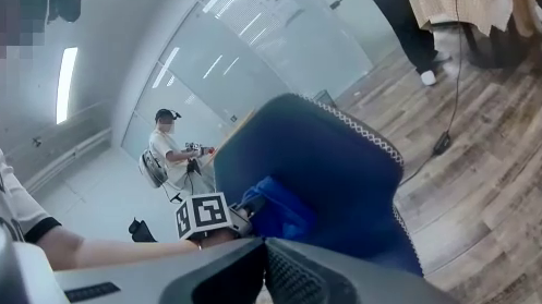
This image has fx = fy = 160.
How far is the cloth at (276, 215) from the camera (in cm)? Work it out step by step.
Physical span: about 16.4 cm
Opposite edges: (248, 189), (301, 238)
Span in pixels = sqrt((301 - 248)^2 + (238 - 189)^2) = 72 px
Depth = focal length * physical span / span in pixels = 160 * 16.4 / 72 = 36.4 cm
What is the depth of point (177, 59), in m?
2.084
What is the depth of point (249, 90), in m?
2.285
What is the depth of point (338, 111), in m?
0.252
